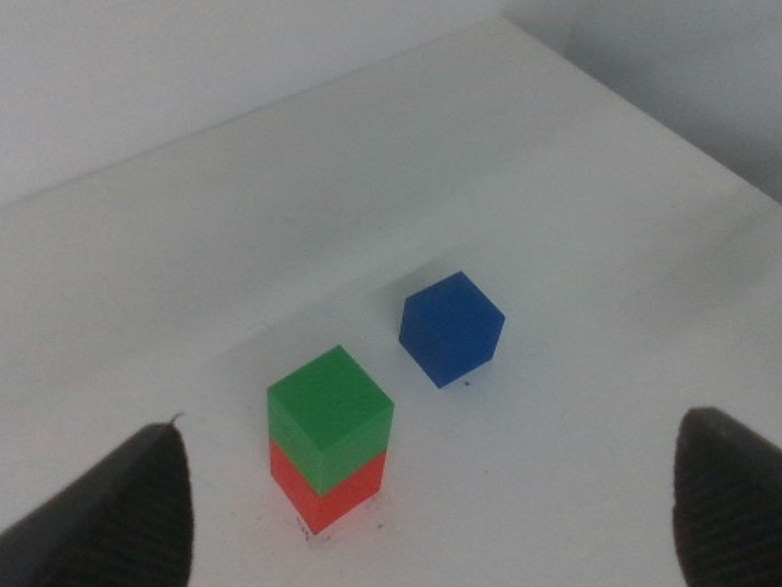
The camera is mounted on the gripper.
(1) fingertips to the red cube at (354, 492), forward component along the gripper's axis only?
Solution: 29.2 cm.
(2) The red cube at (354, 492) is the target. How far do I shift sideways and vertically to align?
Solution: Left: 3.5 cm; down: 22.7 cm.
